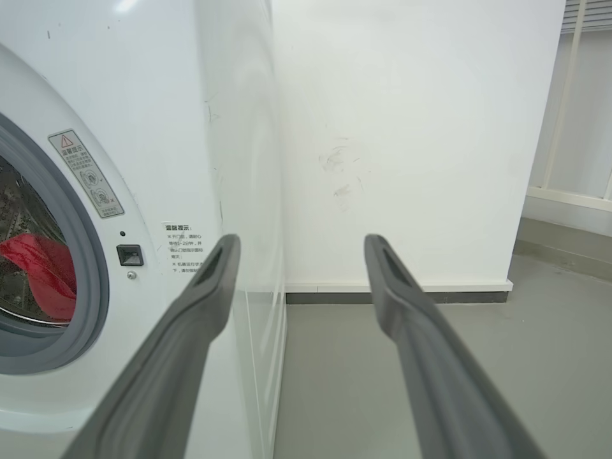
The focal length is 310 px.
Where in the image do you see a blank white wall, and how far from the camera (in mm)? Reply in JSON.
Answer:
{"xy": [401, 128], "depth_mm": 830}

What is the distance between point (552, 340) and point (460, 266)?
0.30 m

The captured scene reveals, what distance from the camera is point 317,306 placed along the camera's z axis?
3.380 feet

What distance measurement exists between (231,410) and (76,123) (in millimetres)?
330

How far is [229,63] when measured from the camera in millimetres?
290

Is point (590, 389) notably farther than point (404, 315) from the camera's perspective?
Yes

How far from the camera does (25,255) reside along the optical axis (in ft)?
1.22

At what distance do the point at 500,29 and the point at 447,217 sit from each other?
479 millimetres

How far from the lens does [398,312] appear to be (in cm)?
8.5

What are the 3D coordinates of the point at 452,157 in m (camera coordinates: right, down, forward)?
(0.395, -0.195, 0.853)

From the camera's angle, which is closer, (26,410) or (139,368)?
(139,368)

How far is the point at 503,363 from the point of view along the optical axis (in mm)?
788

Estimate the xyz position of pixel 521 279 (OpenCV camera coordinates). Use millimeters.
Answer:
(772, 180, 1136)

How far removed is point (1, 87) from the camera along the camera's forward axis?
241 mm

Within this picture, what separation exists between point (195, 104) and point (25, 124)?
0.525 ft

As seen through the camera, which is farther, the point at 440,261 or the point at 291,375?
the point at 440,261

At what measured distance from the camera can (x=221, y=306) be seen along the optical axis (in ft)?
0.28

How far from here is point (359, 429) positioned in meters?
0.64
